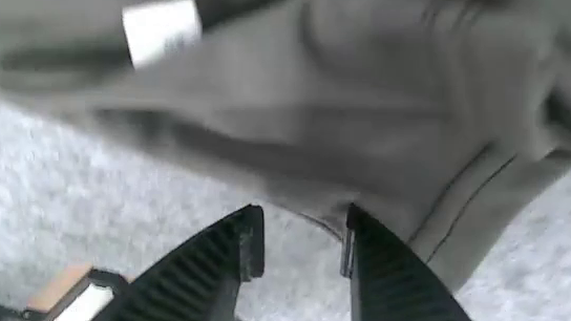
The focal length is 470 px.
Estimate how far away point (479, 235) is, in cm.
15.9
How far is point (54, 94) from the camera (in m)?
0.144
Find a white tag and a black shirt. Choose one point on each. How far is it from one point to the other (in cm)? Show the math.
White tag: at (160, 29), depth ≈ 13.5 cm
Black shirt: at (371, 101), depth ≈ 14.0 cm
Gap across the image ≈ 6.4 cm
Depth gap = 14.0 - 13.5 = 0.5 cm
Straight-line distance = √(gap across the image² + depth gap²) = √(6.4² + 0.5²) = 6.4 cm
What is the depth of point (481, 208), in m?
0.152
